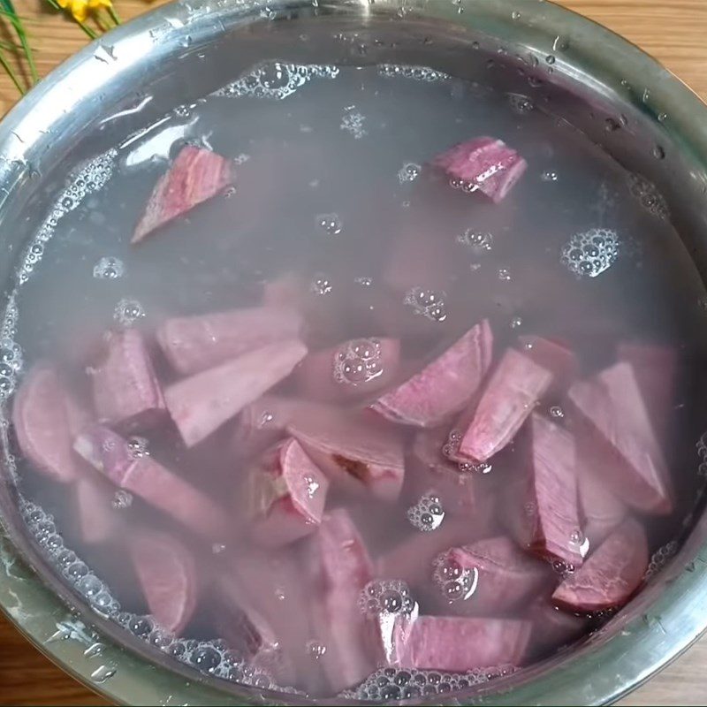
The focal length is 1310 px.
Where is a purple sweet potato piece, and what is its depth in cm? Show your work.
Position in the image: (341, 601)
Edge pixels: (332, 511), (348, 686)
Span in pixels = √((348 - 332)² + (686 - 511)²) = 176 px
Real span ≈ 6.5 cm
Depth = focal length × real span / span in pixels = 1310 × 6.5 / 176 = 48.4 cm
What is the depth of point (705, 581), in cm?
44.8
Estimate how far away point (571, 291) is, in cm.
54.1
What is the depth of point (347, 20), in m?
0.564
